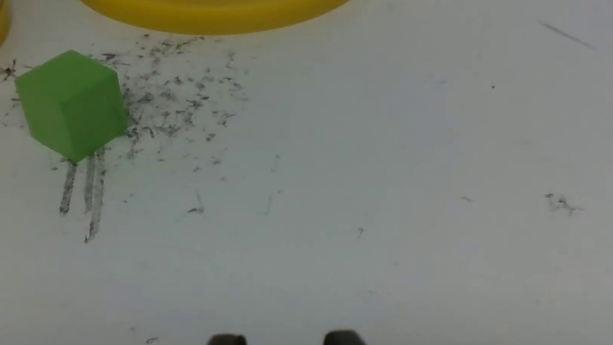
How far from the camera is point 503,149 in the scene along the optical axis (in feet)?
1.129

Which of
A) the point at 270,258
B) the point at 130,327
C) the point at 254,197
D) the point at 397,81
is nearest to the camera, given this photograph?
the point at 130,327

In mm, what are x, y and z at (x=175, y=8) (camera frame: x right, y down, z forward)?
(-78, -98, 412)

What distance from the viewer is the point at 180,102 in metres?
0.367

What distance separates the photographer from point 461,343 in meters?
0.257

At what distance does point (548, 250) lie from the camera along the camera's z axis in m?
0.294

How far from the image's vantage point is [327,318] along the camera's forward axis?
10.35 inches

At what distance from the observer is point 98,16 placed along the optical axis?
1.430 feet

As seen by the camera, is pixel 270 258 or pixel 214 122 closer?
pixel 270 258

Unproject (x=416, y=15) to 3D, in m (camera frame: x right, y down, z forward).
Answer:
(0.068, -0.098, 0.444)

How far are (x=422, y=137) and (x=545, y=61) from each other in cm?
10.5

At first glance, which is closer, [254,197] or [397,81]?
[254,197]

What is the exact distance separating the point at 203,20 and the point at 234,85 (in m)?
0.059

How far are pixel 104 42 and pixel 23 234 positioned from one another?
0.162 metres

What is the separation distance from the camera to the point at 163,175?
322mm

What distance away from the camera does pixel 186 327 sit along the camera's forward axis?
0.843ft

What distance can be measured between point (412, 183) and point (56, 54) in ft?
0.734

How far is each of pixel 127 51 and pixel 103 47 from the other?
0.63 inches

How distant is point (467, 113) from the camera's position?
367mm

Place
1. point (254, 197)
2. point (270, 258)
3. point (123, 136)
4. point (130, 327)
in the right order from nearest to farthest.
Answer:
point (130, 327) → point (270, 258) → point (254, 197) → point (123, 136)

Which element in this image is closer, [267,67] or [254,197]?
[254,197]

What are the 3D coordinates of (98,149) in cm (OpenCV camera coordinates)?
(-10.2, -1.2, 33.4)

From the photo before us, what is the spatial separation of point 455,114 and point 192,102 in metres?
0.138
